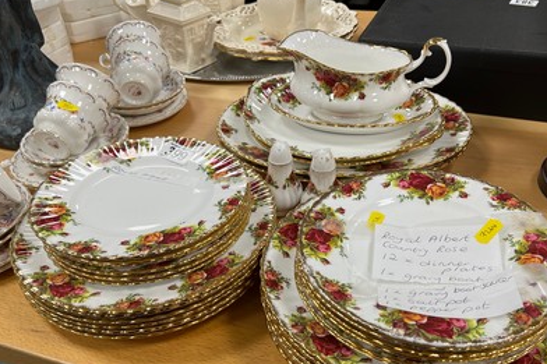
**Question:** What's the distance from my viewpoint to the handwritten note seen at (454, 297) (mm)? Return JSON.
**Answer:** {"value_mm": 770}

